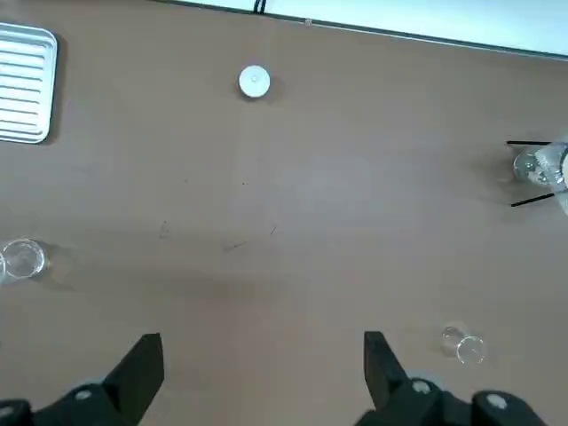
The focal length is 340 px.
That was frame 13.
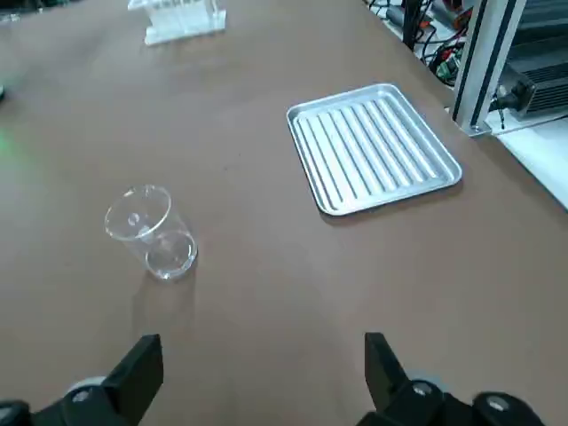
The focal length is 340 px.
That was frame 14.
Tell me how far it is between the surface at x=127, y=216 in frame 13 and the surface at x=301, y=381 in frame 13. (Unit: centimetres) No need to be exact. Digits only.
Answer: 43
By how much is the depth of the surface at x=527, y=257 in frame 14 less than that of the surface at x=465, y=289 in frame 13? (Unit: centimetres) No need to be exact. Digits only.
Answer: 26
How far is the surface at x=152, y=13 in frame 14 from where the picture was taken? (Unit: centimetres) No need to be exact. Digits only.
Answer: 88
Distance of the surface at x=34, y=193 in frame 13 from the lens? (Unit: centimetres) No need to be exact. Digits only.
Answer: 61
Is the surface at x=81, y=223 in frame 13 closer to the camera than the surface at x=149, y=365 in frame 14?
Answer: no
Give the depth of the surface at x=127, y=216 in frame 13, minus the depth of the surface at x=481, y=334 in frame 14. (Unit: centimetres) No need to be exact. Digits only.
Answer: 27
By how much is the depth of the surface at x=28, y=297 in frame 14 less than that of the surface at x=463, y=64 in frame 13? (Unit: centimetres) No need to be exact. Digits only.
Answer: 17
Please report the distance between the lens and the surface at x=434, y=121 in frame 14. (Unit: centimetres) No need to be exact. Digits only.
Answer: 54
